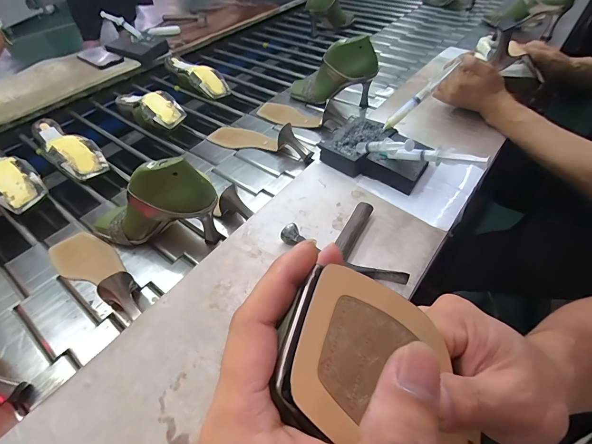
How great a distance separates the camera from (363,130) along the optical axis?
59.2 cm

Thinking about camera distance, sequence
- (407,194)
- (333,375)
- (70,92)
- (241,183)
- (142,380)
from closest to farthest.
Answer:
(333,375), (142,380), (407,194), (241,183), (70,92)

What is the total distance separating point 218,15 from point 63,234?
1.054 m

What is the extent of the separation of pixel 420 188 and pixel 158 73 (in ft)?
2.864

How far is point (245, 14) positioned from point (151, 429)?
1413 millimetres

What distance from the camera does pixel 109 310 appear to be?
0.463 meters

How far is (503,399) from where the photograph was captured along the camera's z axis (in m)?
0.157

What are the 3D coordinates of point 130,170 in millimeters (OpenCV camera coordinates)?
(-531, -164, 1046)

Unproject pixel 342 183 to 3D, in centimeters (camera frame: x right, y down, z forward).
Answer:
(7.7, -6.4, 54.3)

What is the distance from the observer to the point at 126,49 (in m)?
0.986

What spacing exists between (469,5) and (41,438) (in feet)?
5.786

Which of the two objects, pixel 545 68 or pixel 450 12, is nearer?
pixel 545 68

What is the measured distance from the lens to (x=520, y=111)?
1.923ft

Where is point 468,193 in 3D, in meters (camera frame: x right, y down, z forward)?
(0.274, -0.046, 0.519)

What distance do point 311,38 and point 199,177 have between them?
95.9 centimetres

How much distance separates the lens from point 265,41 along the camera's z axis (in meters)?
1.174

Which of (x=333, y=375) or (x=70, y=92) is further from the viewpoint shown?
(x=70, y=92)

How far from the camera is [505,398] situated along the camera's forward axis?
0.518 feet

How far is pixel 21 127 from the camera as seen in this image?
813 millimetres

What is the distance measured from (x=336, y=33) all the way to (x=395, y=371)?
131.9 cm

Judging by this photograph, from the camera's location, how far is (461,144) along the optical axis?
2.025ft

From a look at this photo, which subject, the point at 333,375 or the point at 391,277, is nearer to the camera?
the point at 333,375

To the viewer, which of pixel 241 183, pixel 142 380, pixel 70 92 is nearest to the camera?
pixel 142 380
